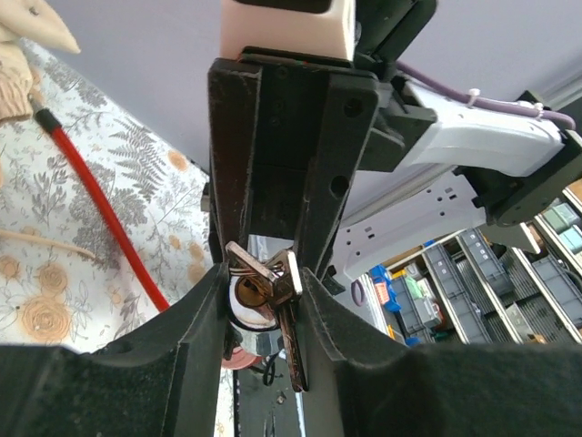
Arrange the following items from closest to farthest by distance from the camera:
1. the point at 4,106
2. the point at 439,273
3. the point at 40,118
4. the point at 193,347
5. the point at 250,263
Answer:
the point at 193,347 < the point at 250,263 < the point at 4,106 < the point at 40,118 < the point at 439,273

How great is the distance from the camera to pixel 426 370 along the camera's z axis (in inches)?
1.34

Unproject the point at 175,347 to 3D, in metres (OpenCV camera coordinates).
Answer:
(-0.022, 0.024, 0.072)

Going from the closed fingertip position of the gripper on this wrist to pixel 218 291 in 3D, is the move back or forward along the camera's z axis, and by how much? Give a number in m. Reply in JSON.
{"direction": "back", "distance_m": 0.034}

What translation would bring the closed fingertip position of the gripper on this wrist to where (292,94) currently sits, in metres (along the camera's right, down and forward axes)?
(0.011, -0.073, 0.017)

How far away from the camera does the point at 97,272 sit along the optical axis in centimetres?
39.7

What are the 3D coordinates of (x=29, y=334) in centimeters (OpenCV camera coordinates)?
(-21.8, 9.6, 30.9)

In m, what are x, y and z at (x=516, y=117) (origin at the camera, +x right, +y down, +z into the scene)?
(0.209, -0.093, 0.373)

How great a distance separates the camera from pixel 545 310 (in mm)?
3522

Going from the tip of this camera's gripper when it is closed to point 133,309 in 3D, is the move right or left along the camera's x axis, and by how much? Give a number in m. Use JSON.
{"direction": "left", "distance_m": 0.159}

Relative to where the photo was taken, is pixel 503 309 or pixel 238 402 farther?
pixel 503 309

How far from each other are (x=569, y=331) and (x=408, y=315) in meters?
1.31

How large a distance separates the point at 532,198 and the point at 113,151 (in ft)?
1.68

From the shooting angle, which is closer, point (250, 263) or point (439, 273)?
point (250, 263)

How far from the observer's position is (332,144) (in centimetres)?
16.5

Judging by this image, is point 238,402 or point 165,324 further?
point 238,402

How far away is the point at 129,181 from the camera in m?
0.52

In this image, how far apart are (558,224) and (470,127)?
398.4cm

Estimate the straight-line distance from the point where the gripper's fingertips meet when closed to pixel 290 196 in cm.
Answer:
5.9

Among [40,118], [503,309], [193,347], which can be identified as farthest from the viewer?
[503,309]

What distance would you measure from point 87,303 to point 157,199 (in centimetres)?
20.8

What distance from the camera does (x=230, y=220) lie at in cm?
17.1

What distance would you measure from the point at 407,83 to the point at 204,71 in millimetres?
414

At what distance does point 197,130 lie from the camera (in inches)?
27.89

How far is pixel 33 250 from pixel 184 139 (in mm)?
410

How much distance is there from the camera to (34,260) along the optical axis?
0.34 m

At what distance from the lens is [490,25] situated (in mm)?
630
